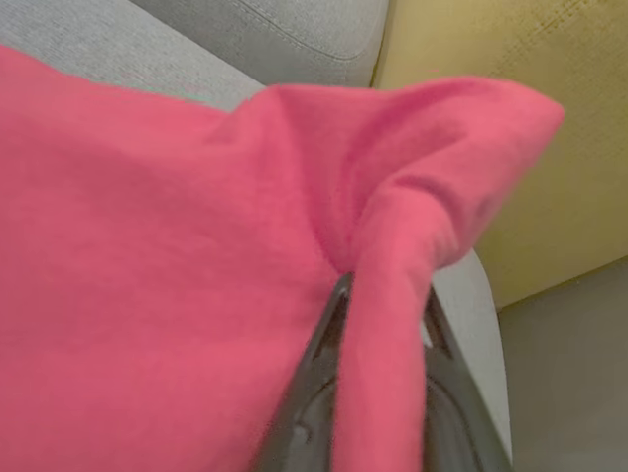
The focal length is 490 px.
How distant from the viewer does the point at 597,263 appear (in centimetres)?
50.1

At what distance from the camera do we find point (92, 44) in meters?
0.276

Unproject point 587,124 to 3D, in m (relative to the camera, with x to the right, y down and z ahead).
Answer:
(0.215, -0.088, 0.363)

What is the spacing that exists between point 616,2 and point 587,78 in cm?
5.3

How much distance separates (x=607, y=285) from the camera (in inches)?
20.24

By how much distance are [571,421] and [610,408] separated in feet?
0.148

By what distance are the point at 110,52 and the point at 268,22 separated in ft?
0.566

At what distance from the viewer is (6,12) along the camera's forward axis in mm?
253

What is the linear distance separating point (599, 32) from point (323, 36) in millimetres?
236

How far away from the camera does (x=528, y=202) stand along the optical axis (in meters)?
0.440

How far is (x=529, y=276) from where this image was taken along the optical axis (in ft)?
1.762

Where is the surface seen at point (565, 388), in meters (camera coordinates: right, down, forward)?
(0.280, 0.170, 0.513)

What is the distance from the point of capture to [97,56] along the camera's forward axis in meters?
0.273

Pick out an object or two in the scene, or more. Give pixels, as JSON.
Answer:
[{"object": "garment", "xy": [39, 266]}]

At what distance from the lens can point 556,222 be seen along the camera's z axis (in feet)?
1.499

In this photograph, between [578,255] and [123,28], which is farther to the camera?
[578,255]

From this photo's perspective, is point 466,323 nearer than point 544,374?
Yes
